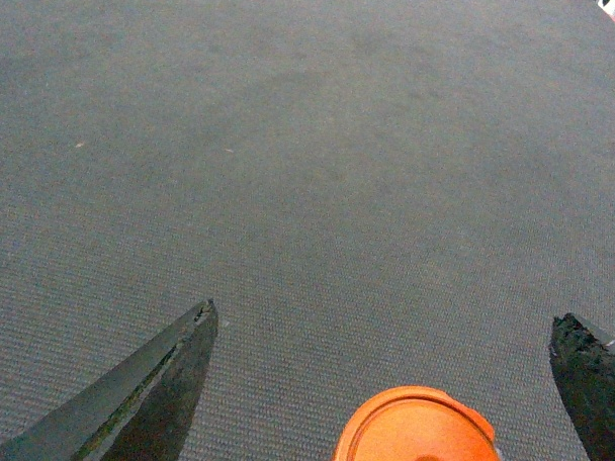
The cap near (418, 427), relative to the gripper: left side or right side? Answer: Right
